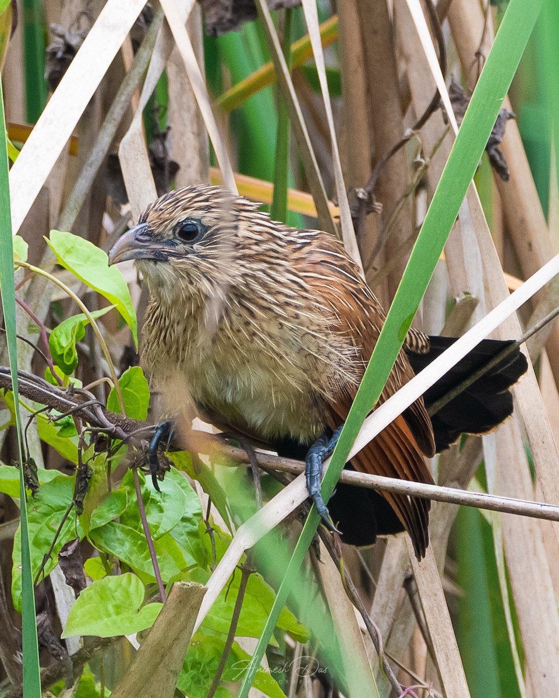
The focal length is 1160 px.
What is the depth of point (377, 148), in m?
0.647
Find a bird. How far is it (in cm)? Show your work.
Location: (296, 349)
Edge pixels: (137, 224), (430, 456)
Apparent size = sqrt((430 - 137)**2 + (456 - 224)**2) = 374 px
True size ~ 17.0 cm
Distance = focal length * true size / apparent size = 1160 * 17.0 / 374 = 52.7 cm
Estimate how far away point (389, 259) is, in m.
0.637
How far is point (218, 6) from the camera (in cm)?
57.5
